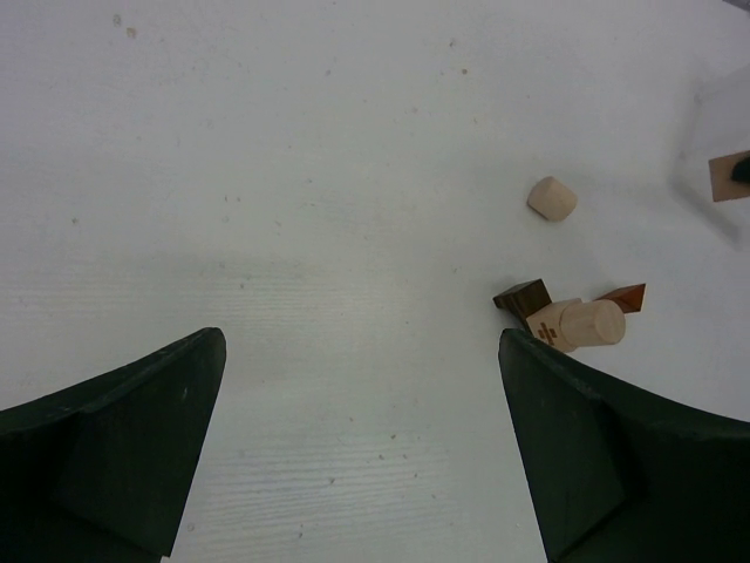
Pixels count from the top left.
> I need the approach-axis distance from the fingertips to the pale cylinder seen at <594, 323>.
3.6in
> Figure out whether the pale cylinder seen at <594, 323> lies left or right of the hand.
right
